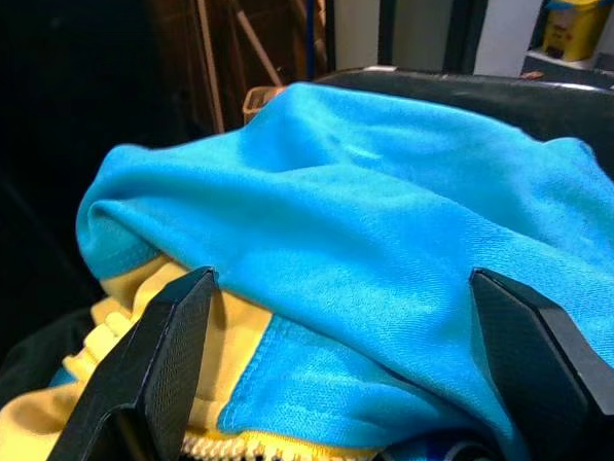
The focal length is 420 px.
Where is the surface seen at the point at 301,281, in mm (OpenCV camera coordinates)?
(-1, 14, 112)

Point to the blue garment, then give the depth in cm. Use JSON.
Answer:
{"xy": [384, 252], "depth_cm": 11.0}

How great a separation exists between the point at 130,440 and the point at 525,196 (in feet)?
0.402

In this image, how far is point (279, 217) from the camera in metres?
0.118

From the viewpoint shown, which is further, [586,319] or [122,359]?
[586,319]

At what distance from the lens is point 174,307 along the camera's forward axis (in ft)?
0.286

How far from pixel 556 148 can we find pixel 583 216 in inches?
1.24

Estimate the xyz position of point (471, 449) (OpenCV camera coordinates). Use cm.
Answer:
(3.8, 5.0, 9.6)

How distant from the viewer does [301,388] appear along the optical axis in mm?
98

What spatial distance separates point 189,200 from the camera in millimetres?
125

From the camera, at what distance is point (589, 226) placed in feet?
0.422

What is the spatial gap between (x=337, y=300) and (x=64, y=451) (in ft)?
0.211

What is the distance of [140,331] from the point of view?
8.1 cm

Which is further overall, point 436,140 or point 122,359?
point 436,140

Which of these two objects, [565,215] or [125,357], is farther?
[565,215]

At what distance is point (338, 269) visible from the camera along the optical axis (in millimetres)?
113

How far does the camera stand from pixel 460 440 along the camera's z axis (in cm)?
9.8

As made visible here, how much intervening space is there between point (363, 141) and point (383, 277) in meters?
0.068
